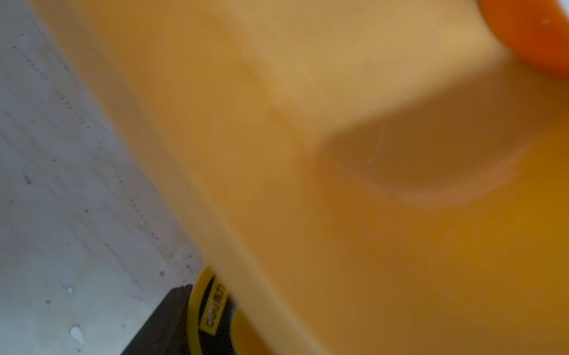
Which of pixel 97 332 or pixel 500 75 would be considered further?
pixel 97 332

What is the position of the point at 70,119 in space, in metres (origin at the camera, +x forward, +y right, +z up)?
(0.109, -0.075, 0.019)

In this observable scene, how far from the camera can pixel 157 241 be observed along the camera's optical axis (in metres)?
0.12

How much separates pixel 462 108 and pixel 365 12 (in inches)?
1.53

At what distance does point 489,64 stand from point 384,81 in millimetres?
30

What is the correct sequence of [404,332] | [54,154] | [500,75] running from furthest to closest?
[54,154] → [500,75] → [404,332]

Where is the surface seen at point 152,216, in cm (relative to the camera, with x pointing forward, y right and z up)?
(11.6, -4.7, -1.2)

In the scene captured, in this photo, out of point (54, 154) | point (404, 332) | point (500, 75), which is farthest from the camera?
point (54, 154)

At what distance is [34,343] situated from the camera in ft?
0.44

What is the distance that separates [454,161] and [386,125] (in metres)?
0.02

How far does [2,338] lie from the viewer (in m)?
0.13

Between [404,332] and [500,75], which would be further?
[500,75]

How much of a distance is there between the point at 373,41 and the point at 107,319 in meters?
0.13

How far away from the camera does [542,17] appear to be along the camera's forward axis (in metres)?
0.07

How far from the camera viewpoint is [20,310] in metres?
0.13

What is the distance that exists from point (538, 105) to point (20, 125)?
0.550 feet

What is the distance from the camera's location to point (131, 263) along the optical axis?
0.398ft

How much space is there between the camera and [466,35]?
0.09 meters

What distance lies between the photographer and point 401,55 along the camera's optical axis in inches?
3.61

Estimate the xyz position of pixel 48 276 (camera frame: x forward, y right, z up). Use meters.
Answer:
(0.125, -0.088, -0.034)

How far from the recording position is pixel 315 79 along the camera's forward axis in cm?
9.4

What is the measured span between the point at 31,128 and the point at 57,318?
0.223 feet
